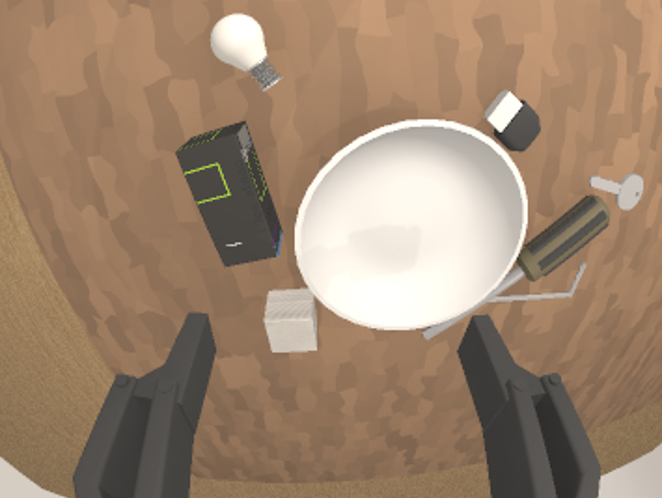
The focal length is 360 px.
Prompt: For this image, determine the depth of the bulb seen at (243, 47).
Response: The depth is 12.8cm.

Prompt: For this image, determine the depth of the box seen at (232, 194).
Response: The depth is 15.9cm.

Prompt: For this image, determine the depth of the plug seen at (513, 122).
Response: The depth is 15.9cm.

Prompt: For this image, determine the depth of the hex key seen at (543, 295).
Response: The depth is 23.6cm.

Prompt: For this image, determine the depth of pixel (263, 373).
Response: The depth is 27.1cm.

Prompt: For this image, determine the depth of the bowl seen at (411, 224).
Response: The depth is 19.7cm.

